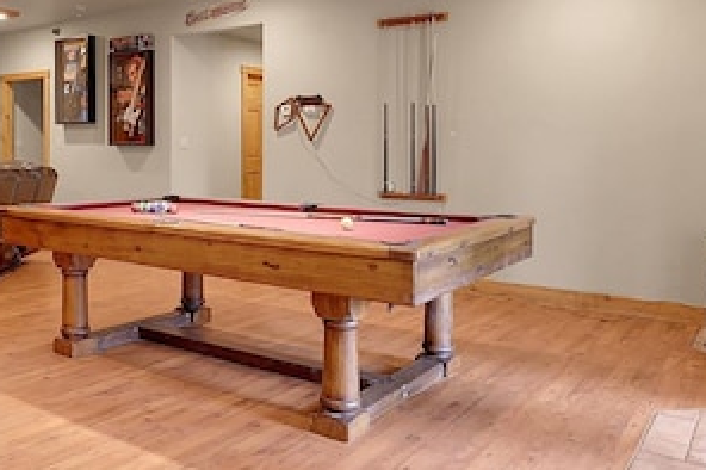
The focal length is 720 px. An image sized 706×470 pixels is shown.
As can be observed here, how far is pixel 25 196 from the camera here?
5.56 metres

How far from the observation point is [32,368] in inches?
142

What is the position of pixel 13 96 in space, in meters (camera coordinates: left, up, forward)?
(4.71, 1.91, 9.23)

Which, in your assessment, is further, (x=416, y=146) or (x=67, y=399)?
(x=416, y=146)

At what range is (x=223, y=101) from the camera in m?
8.60

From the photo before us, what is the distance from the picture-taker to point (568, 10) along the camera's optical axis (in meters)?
5.44

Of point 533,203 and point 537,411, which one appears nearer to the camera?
point 537,411

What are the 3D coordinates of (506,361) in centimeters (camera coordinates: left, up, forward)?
(-79, -67, 423)

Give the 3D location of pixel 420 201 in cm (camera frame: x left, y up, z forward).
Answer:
(-52, 29, 614)

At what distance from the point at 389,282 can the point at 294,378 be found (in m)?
1.25

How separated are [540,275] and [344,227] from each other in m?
2.79

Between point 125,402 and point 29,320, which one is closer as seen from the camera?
point 125,402

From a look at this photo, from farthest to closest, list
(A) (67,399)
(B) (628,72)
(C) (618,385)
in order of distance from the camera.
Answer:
1. (B) (628,72)
2. (C) (618,385)
3. (A) (67,399)

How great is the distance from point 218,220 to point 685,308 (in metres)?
3.40

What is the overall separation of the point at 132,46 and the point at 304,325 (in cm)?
460

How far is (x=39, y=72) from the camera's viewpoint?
874 cm

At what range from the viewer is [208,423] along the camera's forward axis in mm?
3077

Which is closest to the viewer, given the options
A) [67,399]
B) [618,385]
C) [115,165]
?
[67,399]

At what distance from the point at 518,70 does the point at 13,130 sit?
22.9ft

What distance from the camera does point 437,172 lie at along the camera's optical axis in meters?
6.07

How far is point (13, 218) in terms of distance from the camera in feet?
12.4

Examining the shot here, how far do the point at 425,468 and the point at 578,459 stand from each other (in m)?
0.60

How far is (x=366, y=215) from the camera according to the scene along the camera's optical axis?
3895 millimetres
